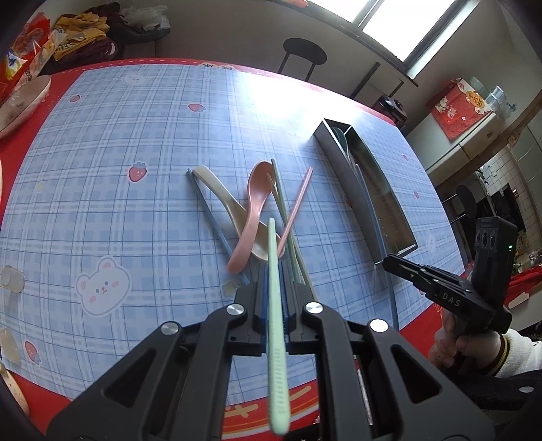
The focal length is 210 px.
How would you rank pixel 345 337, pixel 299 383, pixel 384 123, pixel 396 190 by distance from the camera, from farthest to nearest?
pixel 384 123 > pixel 396 190 > pixel 299 383 > pixel 345 337

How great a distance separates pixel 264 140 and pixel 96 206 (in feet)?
0.857

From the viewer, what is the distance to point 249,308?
7.7 centimetres

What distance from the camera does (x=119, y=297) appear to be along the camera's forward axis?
152 millimetres

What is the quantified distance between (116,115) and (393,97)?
76.68 inches

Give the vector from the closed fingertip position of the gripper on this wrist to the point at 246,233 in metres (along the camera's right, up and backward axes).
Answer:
(-0.022, 0.021, -0.062)

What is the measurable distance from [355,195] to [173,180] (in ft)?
0.870

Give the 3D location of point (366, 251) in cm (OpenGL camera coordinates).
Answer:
(14.6, -5.2, -29.7)

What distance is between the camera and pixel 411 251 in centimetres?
28.2

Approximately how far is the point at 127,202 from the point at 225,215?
0.118 metres

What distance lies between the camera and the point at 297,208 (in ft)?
0.848

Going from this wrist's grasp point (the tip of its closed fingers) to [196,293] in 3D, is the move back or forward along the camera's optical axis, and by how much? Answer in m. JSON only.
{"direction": "forward", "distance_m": 0.056}

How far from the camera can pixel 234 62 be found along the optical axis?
0.960 m

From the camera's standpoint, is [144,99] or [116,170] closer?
[116,170]

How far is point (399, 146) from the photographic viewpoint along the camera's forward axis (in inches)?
22.79

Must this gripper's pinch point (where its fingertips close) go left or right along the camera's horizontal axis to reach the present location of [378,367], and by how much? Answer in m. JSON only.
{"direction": "right", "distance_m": 0.033}

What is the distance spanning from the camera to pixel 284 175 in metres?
0.301

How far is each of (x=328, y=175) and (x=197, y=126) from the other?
22.8 centimetres

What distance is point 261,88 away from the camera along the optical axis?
403 mm

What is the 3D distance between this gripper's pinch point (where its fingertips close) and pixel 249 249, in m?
0.064

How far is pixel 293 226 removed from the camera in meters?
0.266

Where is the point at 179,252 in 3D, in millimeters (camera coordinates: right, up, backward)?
(-94, -35, -198)

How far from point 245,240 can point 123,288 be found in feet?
0.439

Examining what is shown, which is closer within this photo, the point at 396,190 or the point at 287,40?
the point at 396,190

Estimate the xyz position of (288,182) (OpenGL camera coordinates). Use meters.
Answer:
(0.024, 0.051, -0.298)

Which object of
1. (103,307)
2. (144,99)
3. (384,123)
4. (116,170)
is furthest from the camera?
(384,123)

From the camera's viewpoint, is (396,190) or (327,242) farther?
(396,190)
